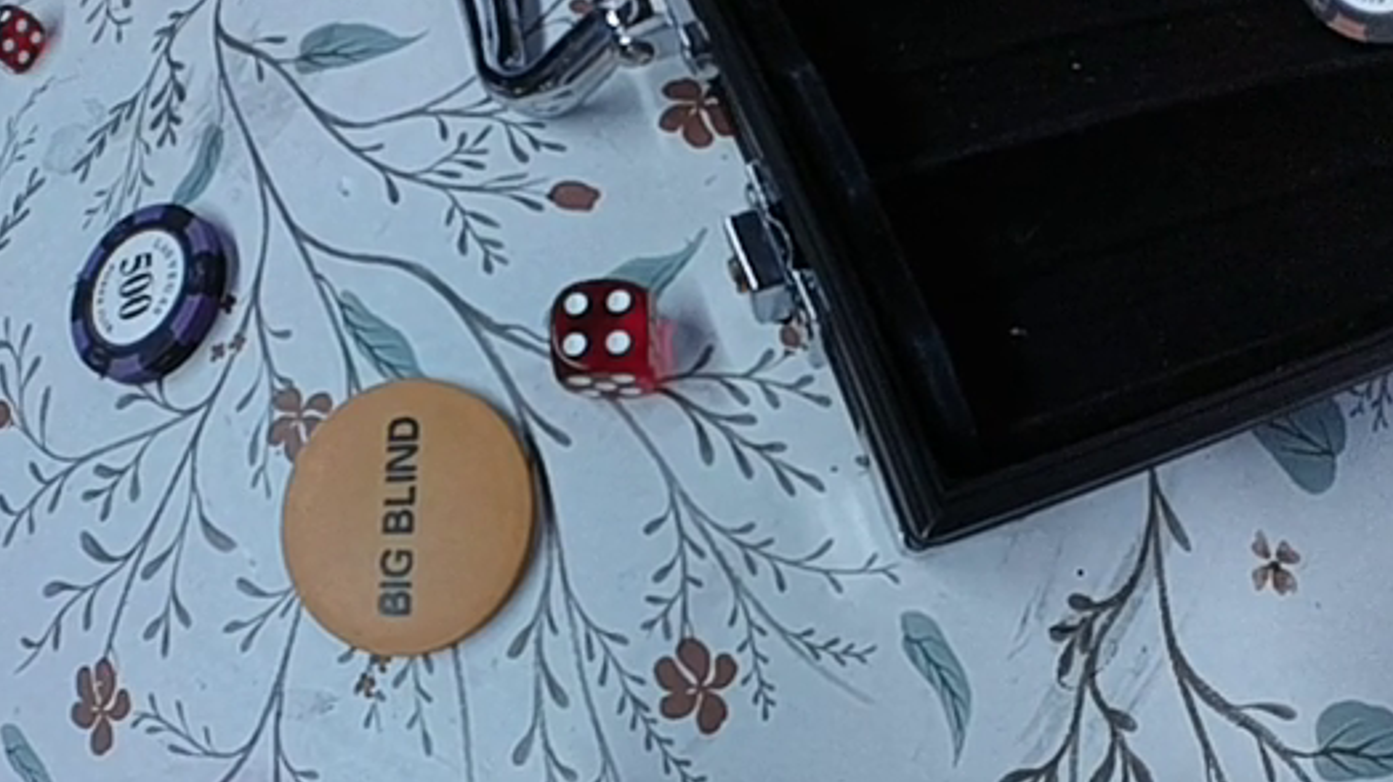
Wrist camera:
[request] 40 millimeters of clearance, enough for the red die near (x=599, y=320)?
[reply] Yes
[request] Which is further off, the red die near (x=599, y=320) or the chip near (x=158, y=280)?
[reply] Seen from the camera, of the red die near (x=599, y=320) and the chip near (x=158, y=280) the further one is the chip.
